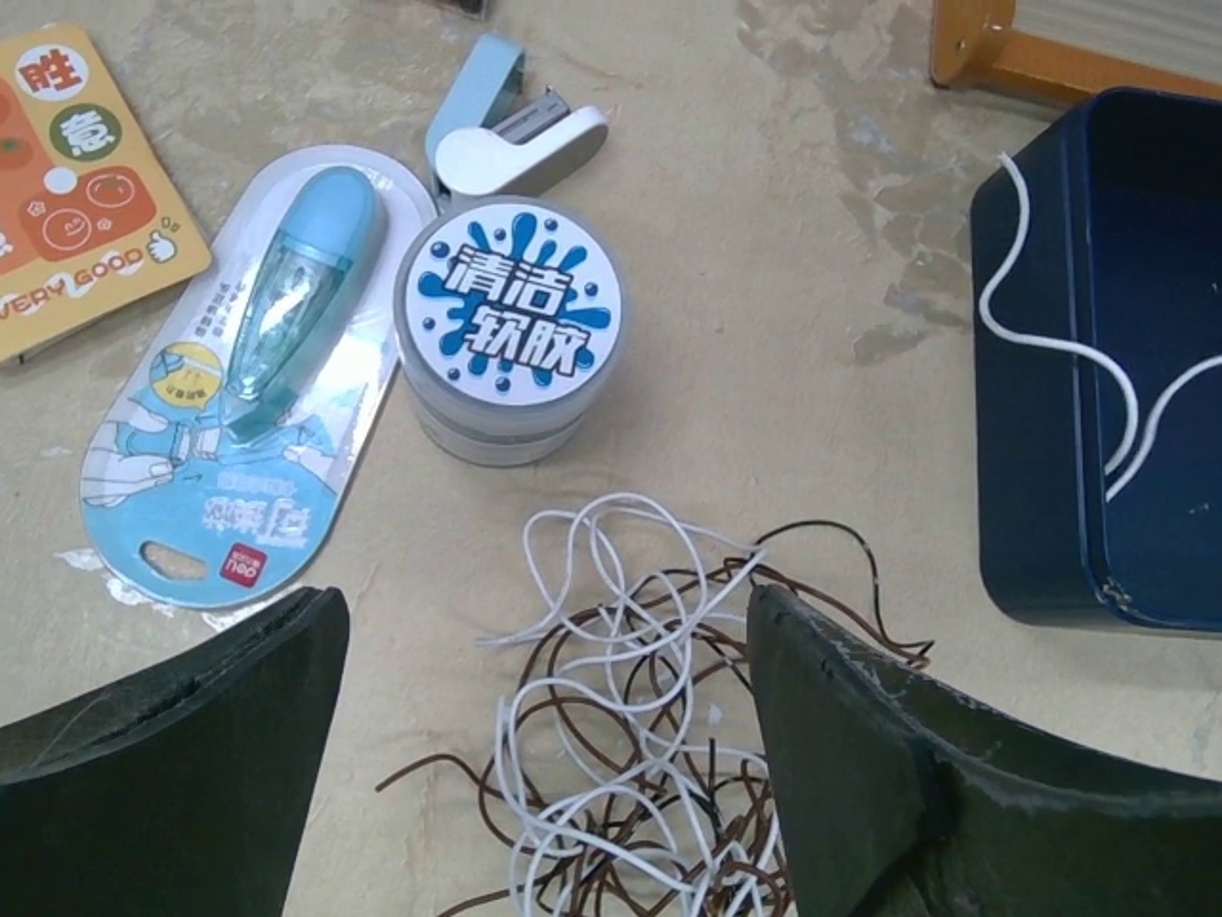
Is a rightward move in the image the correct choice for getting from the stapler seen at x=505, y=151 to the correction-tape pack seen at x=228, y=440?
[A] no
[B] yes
[A]
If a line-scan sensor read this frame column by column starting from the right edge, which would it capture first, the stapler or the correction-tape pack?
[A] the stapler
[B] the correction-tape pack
[A]
